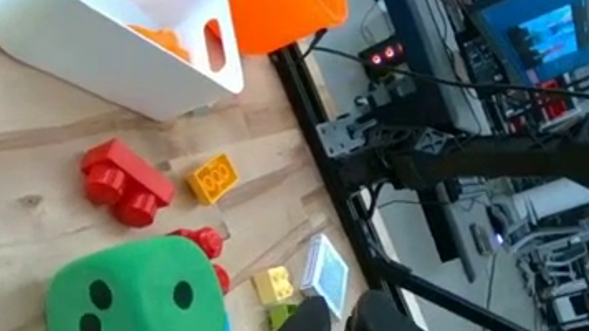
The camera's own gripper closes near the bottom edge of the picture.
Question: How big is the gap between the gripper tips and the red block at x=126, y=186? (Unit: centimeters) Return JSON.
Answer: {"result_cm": 31.0}

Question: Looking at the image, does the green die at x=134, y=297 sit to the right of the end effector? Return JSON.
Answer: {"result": false}

